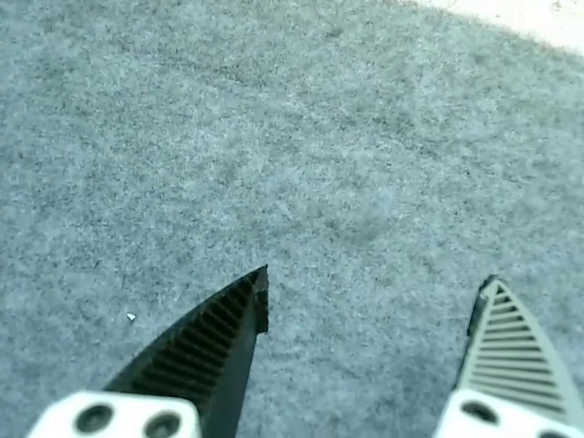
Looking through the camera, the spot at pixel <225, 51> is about 18.2 cm away.
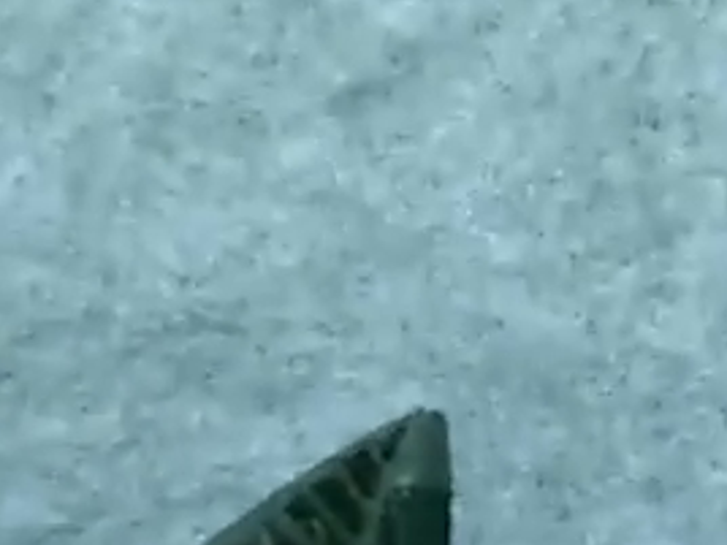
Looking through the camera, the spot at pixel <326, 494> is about 11.8 cm away.
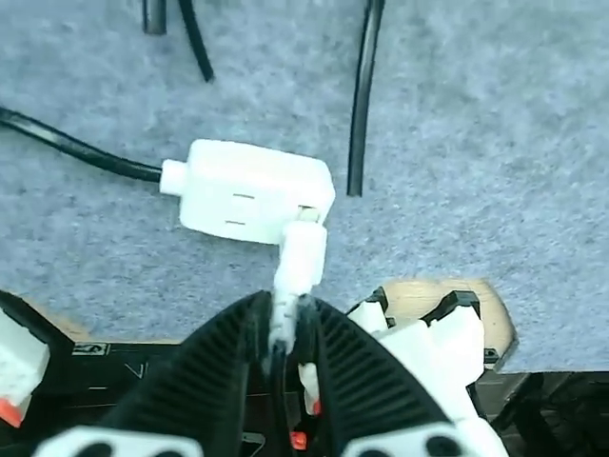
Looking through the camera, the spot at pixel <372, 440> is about 7.8 cm away.
